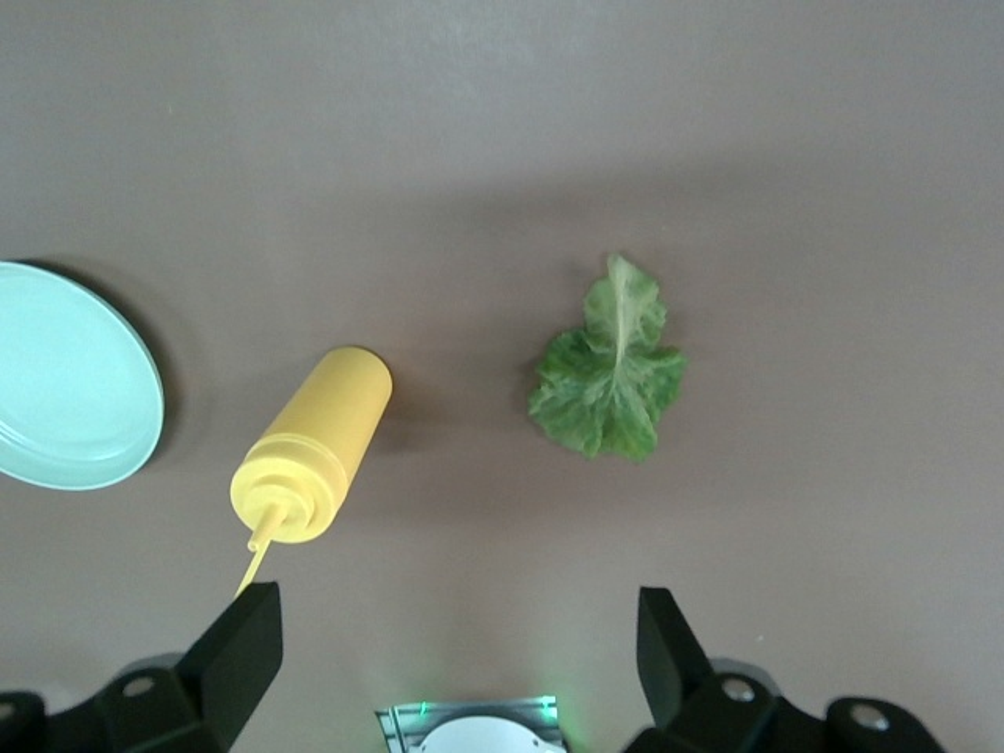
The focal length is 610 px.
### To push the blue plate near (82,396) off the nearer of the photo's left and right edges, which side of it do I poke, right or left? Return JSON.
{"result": "right"}

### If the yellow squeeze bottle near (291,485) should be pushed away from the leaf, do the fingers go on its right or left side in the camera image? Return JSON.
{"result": "right"}

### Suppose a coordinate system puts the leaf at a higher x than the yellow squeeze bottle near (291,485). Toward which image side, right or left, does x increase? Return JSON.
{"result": "right"}

